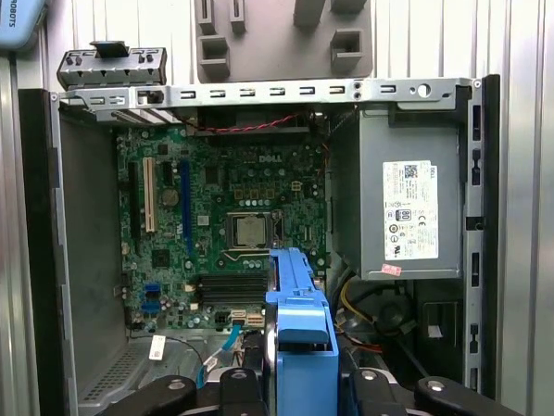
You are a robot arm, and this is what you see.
Let me know the depth of point [70, 360].
A) 28.6 centimetres
B) 46.2 centimetres

A

How far into the scene is point [441, 347], counting from the camera?
A) 16.3 centimetres
B) 34.0 centimetres

B

Determine whether point [124, 245] is located at a distance greater than 20 centimetres from the camera.
A) Yes
B) No

A

Point [395, 170] — depth?
A) 46.8 centimetres
B) 28.7 centimetres

B

